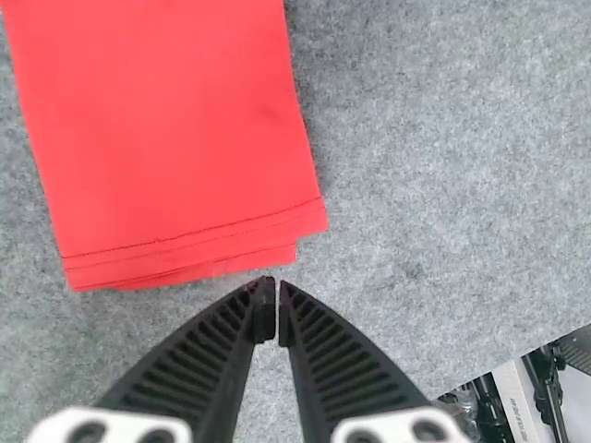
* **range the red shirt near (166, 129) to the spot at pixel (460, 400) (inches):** 51.7
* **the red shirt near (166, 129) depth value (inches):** 9.1
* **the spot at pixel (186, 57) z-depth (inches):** 8.8
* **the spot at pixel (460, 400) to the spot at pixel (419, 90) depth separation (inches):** 38.7
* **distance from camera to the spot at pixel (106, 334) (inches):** 10.4
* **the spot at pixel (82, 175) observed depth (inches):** 9.0
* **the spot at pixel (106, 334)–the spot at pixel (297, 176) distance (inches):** 6.2
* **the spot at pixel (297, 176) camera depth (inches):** 9.5
